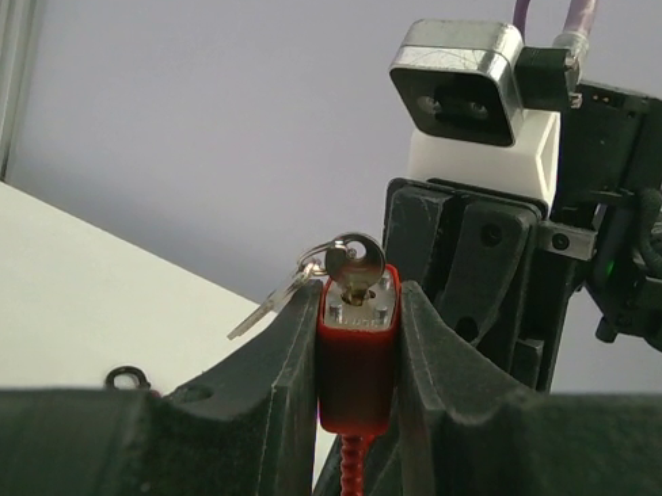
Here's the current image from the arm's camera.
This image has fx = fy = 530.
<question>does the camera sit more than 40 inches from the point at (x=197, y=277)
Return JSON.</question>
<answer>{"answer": false}</answer>
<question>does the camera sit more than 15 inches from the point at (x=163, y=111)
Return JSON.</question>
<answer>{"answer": true}</answer>
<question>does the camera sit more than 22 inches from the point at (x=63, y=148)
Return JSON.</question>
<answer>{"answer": true}</answer>
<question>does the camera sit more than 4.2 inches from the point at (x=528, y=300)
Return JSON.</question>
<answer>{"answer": true}</answer>
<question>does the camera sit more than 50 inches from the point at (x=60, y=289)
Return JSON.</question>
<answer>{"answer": false}</answer>
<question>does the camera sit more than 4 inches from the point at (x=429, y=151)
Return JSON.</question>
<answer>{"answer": true}</answer>
